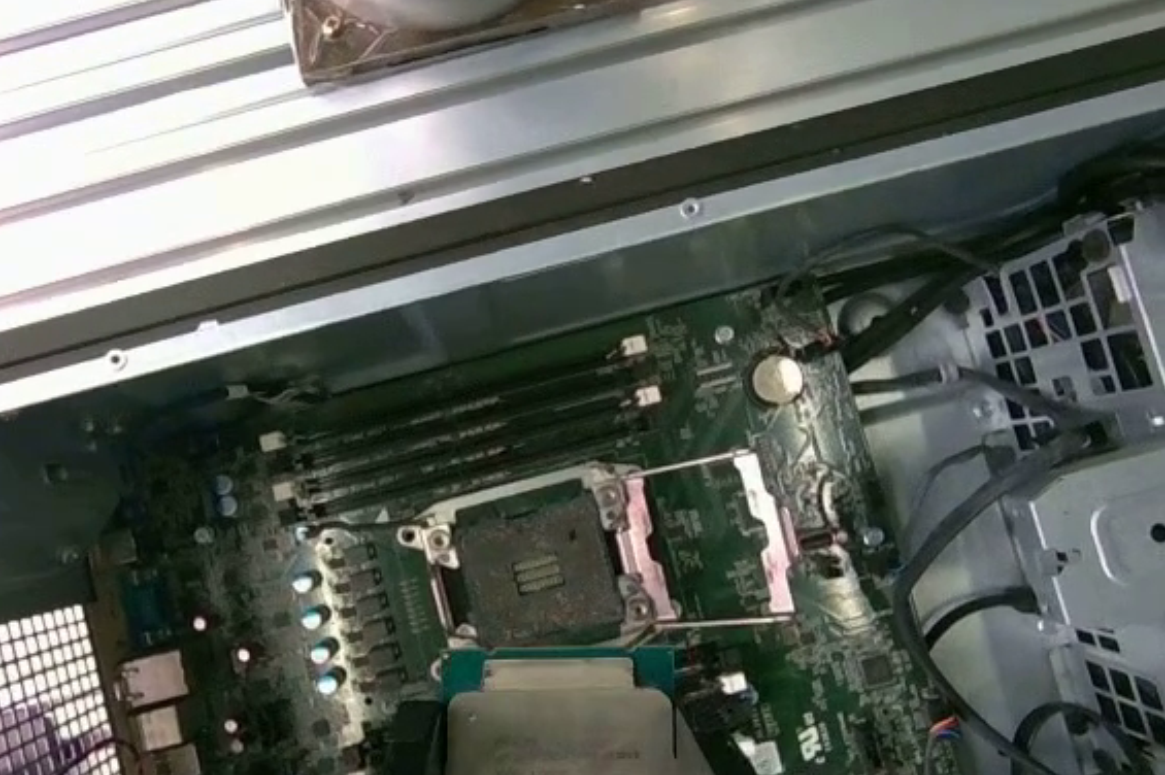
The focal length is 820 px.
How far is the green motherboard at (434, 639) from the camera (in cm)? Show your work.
Physical size ≈ 28.2 cm
Edge pixels: (188, 693), (889, 540)
Size in pixels = √((889 − 188)² + (693 − 540)²) = 718 px
Distance = focal length × physical size ÷ size in pixels = 820 × 28.2 ÷ 718 = 32.2 cm
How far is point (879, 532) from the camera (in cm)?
32.8
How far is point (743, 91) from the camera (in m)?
0.36
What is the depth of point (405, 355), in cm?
32.0
